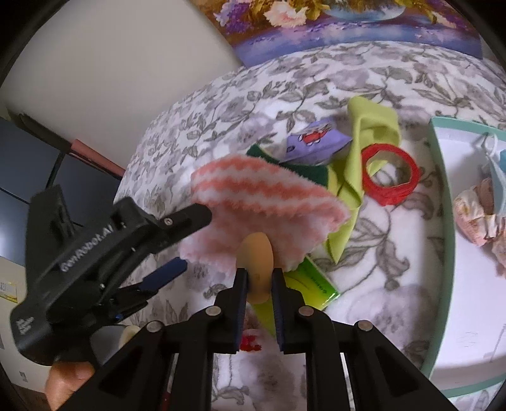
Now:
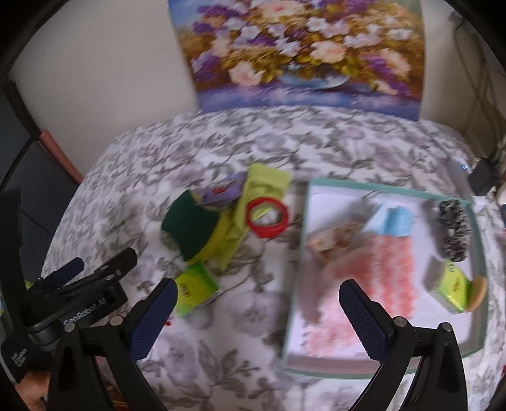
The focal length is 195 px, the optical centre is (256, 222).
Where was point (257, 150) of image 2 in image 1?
[336, 90]
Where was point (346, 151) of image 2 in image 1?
[439, 87]
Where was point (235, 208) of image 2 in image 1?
[346, 159]
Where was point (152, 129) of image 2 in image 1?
[190, 99]
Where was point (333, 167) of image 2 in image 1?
[436, 105]
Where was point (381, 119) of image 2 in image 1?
[453, 55]
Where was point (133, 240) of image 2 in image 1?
hidden
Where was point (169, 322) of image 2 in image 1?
[258, 346]
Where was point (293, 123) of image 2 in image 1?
[365, 58]
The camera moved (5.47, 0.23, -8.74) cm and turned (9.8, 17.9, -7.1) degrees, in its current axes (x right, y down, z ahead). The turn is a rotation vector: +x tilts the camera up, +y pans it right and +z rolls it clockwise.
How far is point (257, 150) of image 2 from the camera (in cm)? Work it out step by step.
In image 1: (336, 90)
Lens distortion: too large to triangulate
Depth by eye ≈ 34.7 cm
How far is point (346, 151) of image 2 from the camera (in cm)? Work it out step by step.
In image 1: (439, 87)
Lens distortion: too large to triangulate
Depth by eye ≈ 30.4 cm
